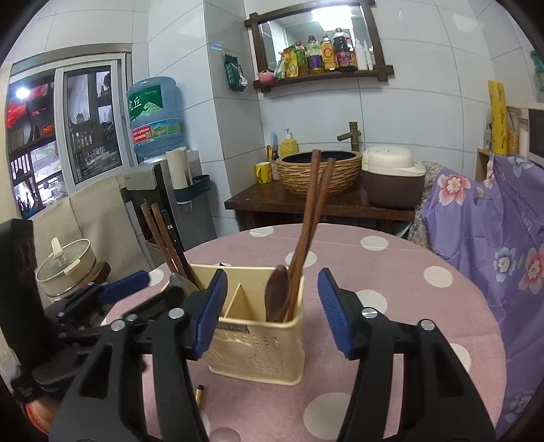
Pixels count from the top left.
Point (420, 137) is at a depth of 82.2cm.
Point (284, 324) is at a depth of 14.2cm.
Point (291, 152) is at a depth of 111.7cm.
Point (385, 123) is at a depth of 88.3cm.
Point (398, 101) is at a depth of 79.6cm.
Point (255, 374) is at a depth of 21.2cm.
